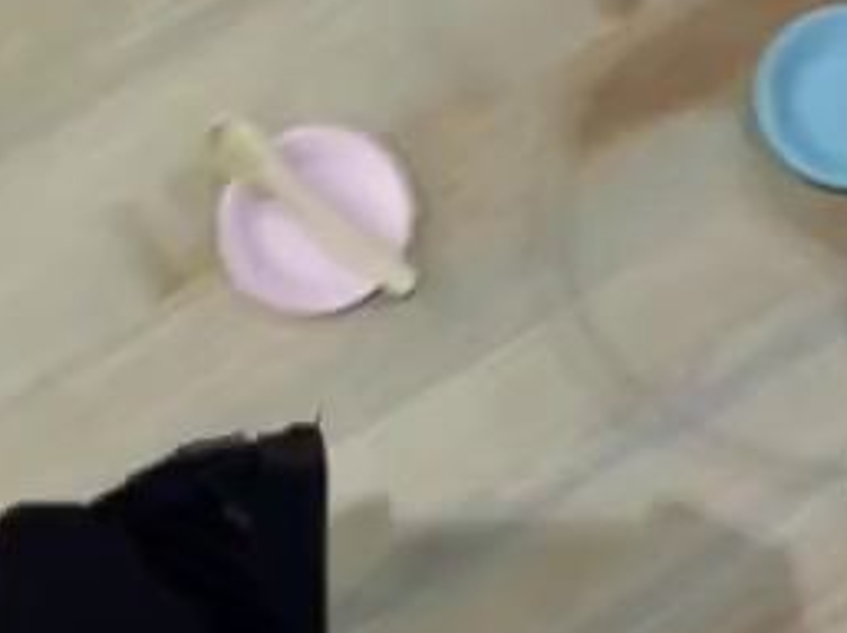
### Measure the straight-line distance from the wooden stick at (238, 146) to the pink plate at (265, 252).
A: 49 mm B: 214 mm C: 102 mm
A

